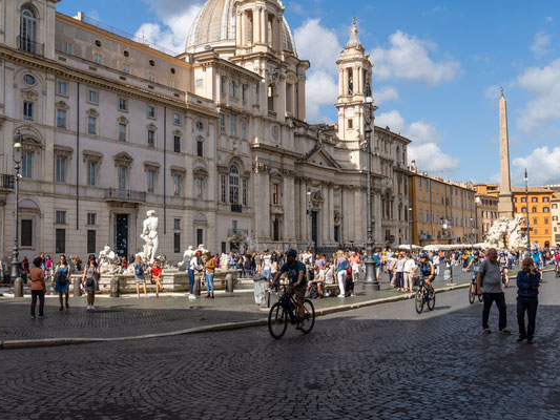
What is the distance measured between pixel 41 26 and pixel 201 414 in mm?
34408

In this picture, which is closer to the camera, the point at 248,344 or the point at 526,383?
the point at 526,383

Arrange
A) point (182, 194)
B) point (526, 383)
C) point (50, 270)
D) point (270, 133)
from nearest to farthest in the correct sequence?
point (526, 383) → point (50, 270) → point (182, 194) → point (270, 133)

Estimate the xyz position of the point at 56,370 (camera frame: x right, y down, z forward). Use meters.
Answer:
(-3.20, 2.29, 8.75)

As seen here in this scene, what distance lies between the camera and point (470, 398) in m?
6.84

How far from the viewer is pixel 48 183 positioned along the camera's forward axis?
35.1 meters

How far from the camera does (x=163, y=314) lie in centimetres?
1592

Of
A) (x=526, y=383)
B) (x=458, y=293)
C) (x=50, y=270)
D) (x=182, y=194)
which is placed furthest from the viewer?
(x=182, y=194)

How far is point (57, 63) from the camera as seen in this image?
35.4 metres

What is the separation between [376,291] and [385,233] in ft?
181

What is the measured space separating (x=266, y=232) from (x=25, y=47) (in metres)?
26.3

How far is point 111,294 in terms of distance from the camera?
21.6 metres

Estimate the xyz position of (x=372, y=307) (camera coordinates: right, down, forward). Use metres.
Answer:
(2.80, 2.94, 18.70)

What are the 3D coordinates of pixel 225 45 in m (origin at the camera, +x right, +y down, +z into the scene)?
(-5.44, -16.39, 61.30)

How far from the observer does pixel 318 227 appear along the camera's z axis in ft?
216

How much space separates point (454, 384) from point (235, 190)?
4409 cm

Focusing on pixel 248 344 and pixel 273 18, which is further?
pixel 273 18

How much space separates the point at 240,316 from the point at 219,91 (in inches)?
1426

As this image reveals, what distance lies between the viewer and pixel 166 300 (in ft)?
66.1

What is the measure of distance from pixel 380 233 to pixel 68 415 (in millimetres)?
70911

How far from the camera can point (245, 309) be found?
671 inches

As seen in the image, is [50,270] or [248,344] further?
[50,270]

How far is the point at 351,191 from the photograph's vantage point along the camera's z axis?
71.6 metres
